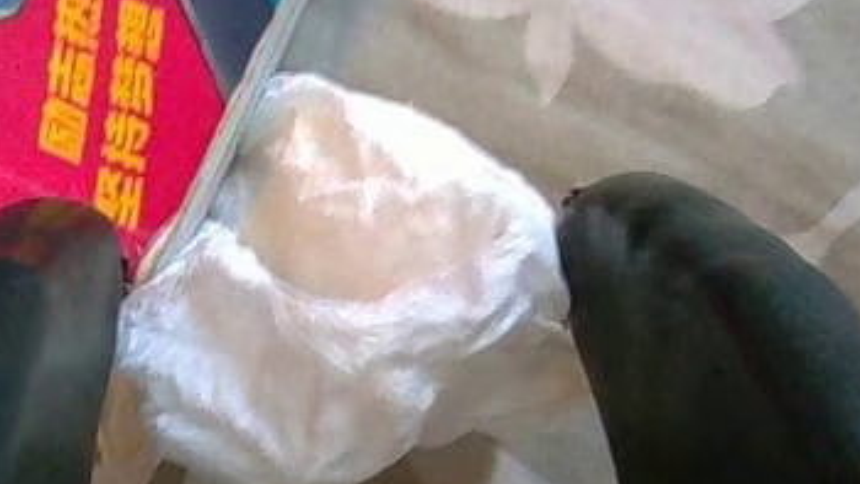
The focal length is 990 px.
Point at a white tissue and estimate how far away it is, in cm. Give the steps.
Pixel: (364, 305)
Edges: (137, 287), (567, 335)
Apparent span = √((567 − 137)² + (335 − 287)²) = 433 px
True span ≈ 4.7 cm
Distance = focal length × true span / apparent span = 990 × 4.7 / 433 = 10.7 cm
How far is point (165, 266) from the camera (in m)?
0.105
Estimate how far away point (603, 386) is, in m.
0.100
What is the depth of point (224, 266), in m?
0.103
